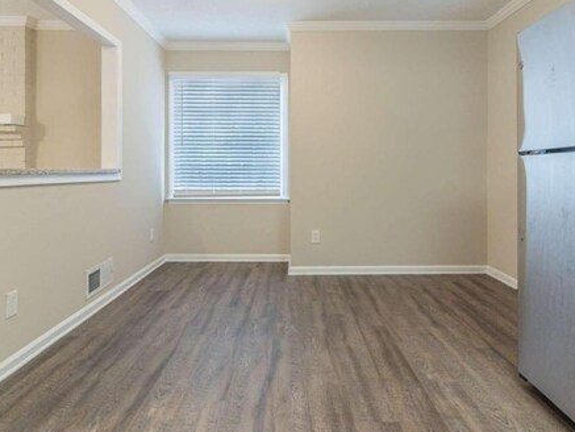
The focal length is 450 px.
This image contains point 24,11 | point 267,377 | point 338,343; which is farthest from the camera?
point 24,11

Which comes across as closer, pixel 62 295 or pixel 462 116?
pixel 62 295

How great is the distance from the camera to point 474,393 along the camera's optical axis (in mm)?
2017

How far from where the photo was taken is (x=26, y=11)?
4.48m

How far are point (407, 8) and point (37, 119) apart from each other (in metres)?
3.77

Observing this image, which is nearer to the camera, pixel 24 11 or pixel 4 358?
pixel 4 358

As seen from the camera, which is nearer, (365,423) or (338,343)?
(365,423)

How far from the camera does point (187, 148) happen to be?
5.59 meters

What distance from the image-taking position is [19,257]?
257cm

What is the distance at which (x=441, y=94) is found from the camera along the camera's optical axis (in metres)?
4.57

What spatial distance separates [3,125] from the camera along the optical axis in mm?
4654

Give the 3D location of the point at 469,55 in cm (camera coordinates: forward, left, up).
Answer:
(454, -187, 164)

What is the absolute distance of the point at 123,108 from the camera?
4112 mm

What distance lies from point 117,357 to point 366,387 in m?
1.40

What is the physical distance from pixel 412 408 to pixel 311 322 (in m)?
1.31

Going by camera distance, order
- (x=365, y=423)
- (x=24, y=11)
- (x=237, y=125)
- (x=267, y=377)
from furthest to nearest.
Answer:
1. (x=237, y=125)
2. (x=24, y=11)
3. (x=267, y=377)
4. (x=365, y=423)

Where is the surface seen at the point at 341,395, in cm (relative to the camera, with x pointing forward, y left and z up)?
(206, -25, -83)

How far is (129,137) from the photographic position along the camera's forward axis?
431cm

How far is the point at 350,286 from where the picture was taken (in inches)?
165

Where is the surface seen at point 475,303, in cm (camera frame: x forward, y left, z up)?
(348, -151, -70)

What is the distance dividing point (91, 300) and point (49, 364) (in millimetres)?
943

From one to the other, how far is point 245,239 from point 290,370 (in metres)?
3.23

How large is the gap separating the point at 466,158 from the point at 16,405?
4.18 meters
